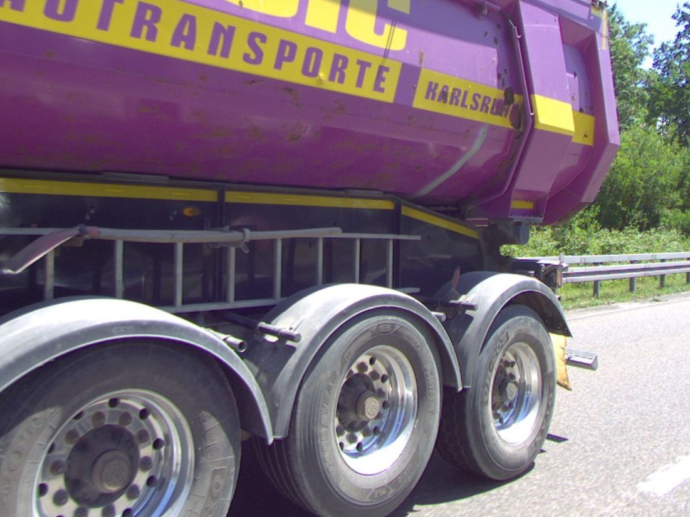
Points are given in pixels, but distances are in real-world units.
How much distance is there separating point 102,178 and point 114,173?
0.18ft

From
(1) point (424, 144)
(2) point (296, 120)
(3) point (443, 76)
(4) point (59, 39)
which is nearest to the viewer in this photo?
(4) point (59, 39)

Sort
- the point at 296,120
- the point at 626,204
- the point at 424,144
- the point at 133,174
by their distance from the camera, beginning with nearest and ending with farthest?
the point at 133,174
the point at 296,120
the point at 424,144
the point at 626,204

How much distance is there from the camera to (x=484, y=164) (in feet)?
13.3

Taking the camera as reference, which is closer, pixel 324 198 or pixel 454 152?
pixel 324 198

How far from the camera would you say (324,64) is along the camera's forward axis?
9.03ft

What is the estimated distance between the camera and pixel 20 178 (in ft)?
7.22

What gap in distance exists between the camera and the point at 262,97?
2.59 m

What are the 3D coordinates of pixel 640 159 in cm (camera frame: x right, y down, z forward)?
(1547, -511, 3385)

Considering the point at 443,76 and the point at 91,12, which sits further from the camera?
the point at 443,76

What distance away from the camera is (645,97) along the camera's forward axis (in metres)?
58.7

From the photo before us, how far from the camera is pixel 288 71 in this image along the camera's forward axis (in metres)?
2.62

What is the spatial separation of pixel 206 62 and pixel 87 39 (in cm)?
48

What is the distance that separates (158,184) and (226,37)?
68 cm

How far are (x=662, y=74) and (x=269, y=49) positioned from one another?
66.2 meters

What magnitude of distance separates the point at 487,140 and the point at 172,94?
2.10m

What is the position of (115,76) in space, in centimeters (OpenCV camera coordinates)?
(-83, -64, 217)

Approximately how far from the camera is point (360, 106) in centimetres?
301

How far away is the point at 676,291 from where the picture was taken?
15740 millimetres

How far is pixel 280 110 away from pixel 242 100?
21 cm

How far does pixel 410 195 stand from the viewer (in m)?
3.89

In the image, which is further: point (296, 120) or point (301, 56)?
point (296, 120)

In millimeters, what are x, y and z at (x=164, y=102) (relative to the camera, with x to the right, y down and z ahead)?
(-710, -589, 2369)
